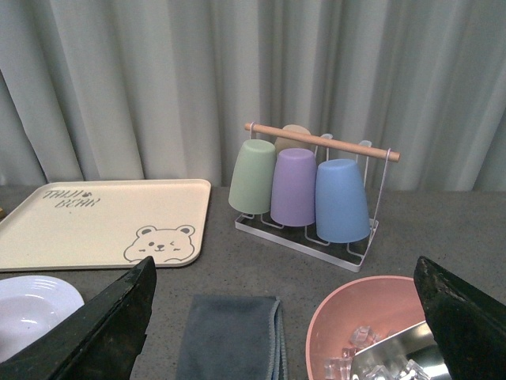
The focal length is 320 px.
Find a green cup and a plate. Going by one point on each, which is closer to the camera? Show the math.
Green cup: at (255, 164), depth ≈ 48.4 cm
Plate: at (35, 302), depth ≈ 41.8 cm
Depths: 41.8 < 48.4
Closer: plate
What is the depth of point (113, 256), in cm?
51.9
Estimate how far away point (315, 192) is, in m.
0.464
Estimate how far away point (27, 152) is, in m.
0.690
